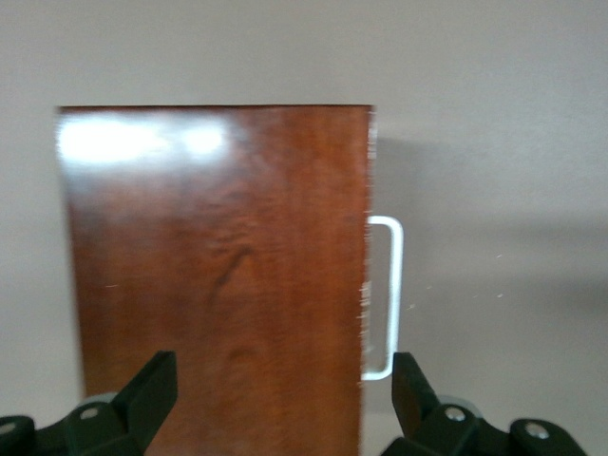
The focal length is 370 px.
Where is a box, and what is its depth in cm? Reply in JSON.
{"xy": [219, 266], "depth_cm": 30.6}
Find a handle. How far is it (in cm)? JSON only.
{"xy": [394, 294], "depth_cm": 51.8}
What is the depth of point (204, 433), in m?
0.33
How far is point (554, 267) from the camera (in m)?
0.50
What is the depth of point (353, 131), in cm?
28.3
